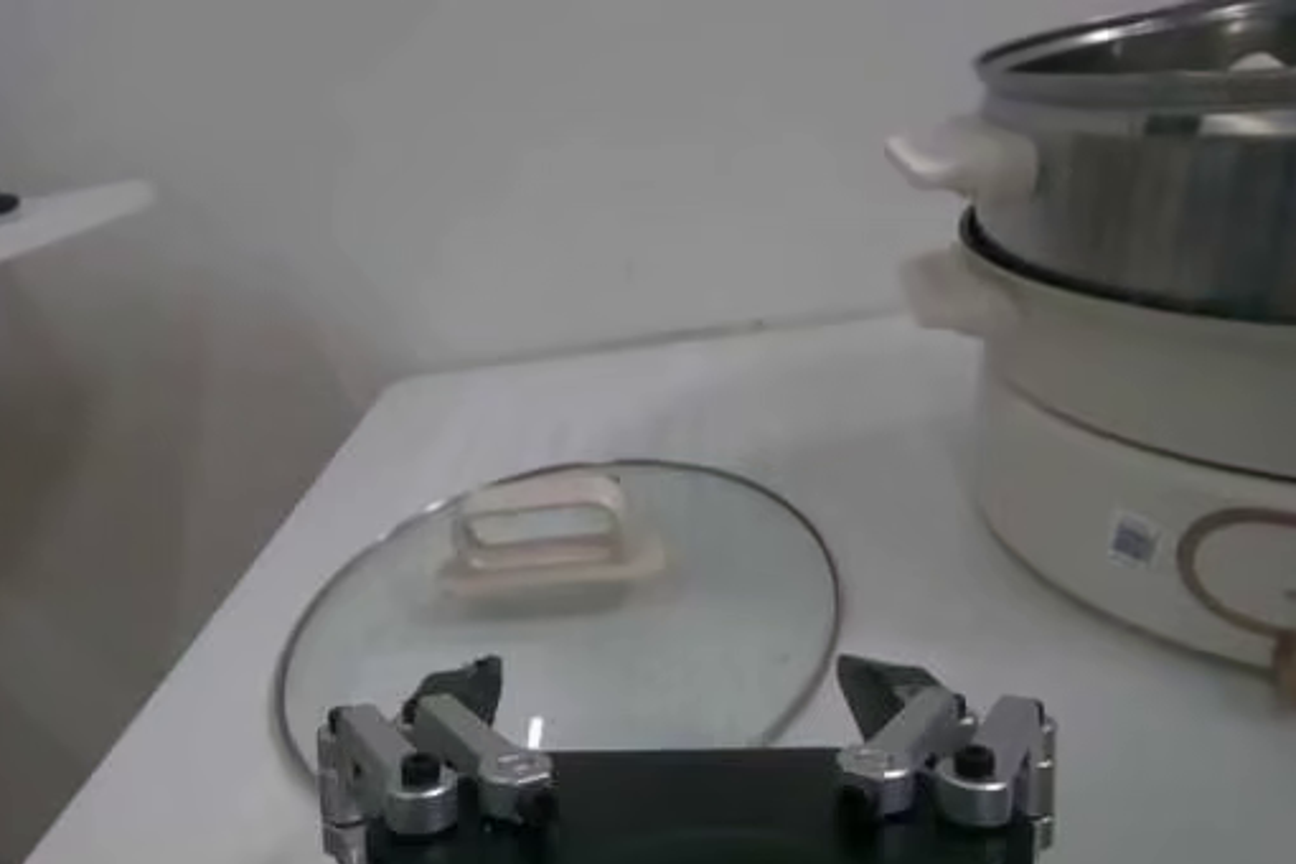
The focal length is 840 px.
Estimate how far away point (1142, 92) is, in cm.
25.9
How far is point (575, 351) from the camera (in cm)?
75.1
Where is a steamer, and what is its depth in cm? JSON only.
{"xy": [1203, 331], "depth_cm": 27.0}
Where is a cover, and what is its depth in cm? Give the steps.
Location: (570, 611)
Opposite edges: (292, 628), (840, 593)
Size in the image = √((840 − 292)² + (628 − 593)²) = 549 px
Real size ≈ 29.0 cm
Depth = focal length × real size / size in the image = 840 × 29.0 / 549 = 44.4 cm
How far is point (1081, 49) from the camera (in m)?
0.41
